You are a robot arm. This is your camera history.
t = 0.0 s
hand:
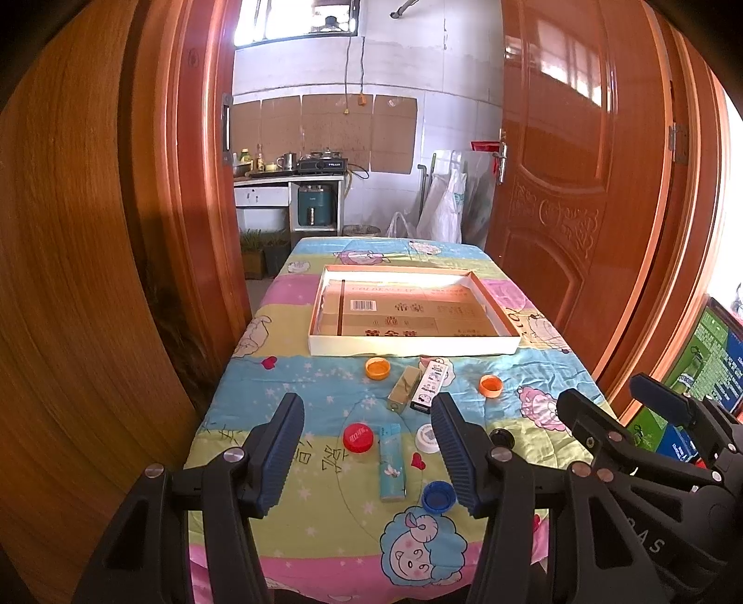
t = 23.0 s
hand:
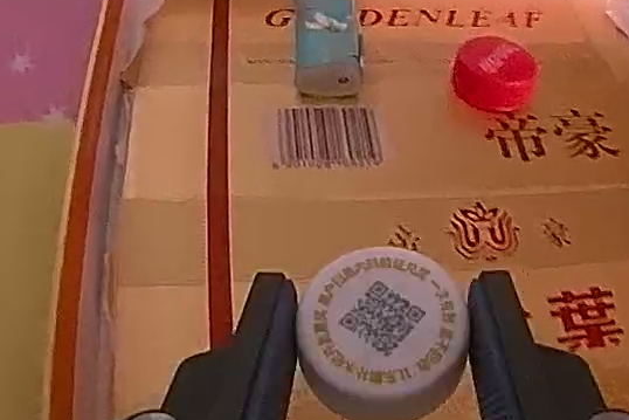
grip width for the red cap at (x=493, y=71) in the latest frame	3.1 centimeters
